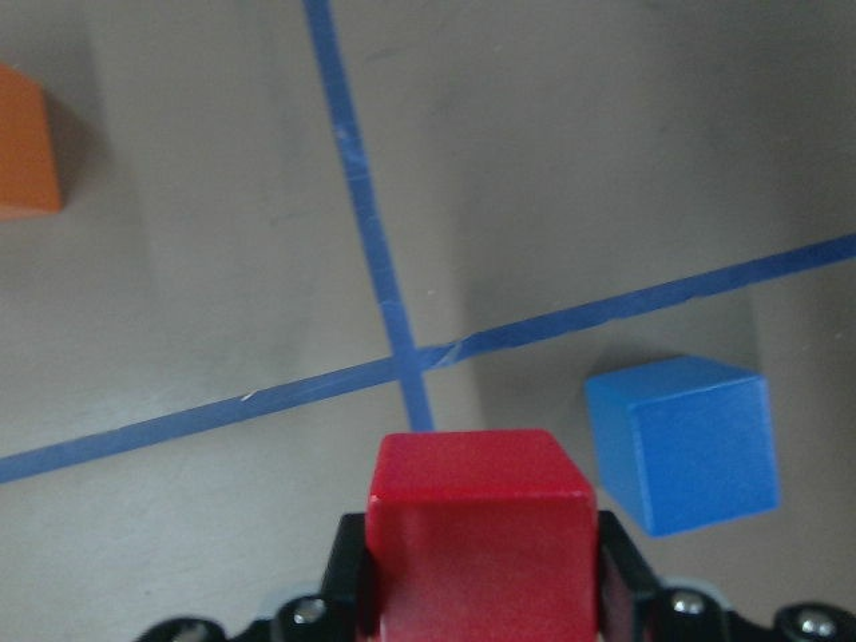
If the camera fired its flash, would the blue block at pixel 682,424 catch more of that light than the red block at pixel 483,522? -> no
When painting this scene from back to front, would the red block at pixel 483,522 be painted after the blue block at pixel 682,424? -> yes
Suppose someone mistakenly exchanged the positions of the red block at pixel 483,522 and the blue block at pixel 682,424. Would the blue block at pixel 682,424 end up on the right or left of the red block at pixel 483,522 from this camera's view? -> left
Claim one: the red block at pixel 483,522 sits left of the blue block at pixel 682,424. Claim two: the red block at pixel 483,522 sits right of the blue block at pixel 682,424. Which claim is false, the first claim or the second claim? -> the second claim
